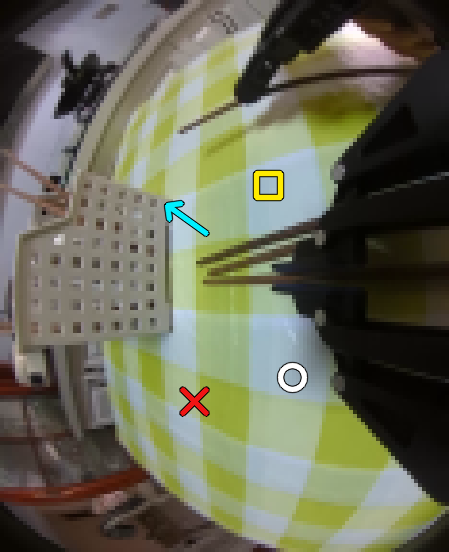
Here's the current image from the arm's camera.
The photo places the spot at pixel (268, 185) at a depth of 142 millimetres.
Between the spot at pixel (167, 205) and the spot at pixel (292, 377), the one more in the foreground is the spot at pixel (292, 377).
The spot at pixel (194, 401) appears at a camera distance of 180 millimetres.
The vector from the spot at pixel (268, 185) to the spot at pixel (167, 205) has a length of 114 millimetres.
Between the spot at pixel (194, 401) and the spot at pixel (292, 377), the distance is 109 millimetres.
